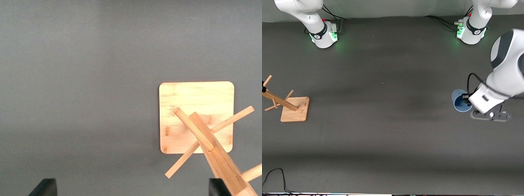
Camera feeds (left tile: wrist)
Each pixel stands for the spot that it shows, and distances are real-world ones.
Question: Between point (78, 184) and point (249, 28), what's the distance?
Answer: 52.5 cm.

Question: Calculate the distance from point (183, 36) to point (8, 67).
Answer: 39.7 cm.

Question: How far is point (249, 28) from where the picture was taken?
Answer: 54.0 cm.

Question: Judge whether point (169, 121) lies more than 100 cm away from the camera.
Answer: No.

Question: How much distance separates the camera from point (168, 137)?
Answer: 58.2 cm.

Question: Report the depth value at point (183, 36).
Answer: 55.4 cm.

Question: Tell me how far into the scene point (8, 67) sits, measured from the camera.
Answer: 59.5 cm.

Question: Checking: how far is point (78, 184) from my camera right now?
Answer: 62.2 cm.

